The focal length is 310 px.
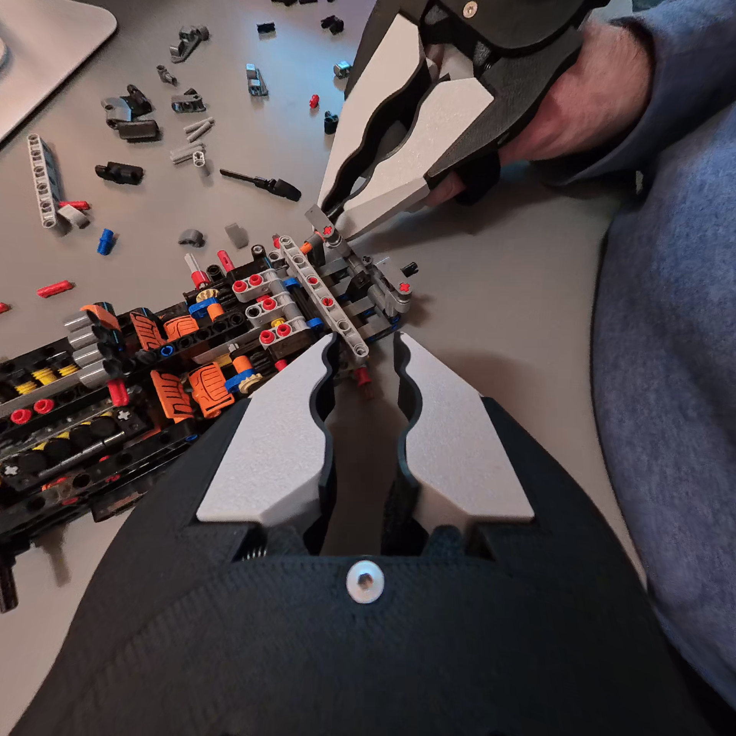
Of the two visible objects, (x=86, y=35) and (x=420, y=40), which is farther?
(x=86, y=35)

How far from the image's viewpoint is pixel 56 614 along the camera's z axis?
0.127m

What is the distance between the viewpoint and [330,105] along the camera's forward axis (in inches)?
10.02

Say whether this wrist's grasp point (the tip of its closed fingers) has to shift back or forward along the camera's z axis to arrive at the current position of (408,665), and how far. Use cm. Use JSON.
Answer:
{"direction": "back", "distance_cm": 11.1}

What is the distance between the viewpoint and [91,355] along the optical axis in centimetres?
11.7

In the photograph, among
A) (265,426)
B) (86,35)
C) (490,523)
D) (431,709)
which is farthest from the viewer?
(86,35)

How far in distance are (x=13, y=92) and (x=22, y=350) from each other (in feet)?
0.718

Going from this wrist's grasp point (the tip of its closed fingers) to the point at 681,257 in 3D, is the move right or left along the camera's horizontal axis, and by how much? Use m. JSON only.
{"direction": "right", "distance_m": 0.150}

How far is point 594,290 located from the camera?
20.6 cm

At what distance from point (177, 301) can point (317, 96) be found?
0.205 meters

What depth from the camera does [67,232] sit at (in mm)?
193

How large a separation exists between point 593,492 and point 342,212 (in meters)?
0.197

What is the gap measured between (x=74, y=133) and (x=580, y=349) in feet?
1.242

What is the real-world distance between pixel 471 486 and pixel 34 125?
1.199 ft

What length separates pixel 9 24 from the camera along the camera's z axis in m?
0.256

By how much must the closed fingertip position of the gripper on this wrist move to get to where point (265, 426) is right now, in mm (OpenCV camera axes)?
(-28, 31, -68)

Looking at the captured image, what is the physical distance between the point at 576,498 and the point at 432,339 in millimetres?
128

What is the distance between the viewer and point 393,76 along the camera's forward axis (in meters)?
0.146

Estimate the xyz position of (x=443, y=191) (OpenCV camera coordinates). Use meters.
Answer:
(0.041, -0.095, 0.167)

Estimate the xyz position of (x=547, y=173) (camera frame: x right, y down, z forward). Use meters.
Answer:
(0.139, -0.151, 0.240)

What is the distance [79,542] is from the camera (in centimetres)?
13.6

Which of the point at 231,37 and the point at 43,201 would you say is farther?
the point at 231,37

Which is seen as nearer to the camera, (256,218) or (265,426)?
(265,426)

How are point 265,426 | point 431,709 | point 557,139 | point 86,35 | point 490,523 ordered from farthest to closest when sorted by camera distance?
point 86,35
point 557,139
point 265,426
point 490,523
point 431,709

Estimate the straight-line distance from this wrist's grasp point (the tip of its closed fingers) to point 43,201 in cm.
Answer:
22.2

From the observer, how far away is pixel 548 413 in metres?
0.174

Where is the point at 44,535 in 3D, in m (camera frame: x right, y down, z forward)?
(-0.142, 0.073, 0.136)
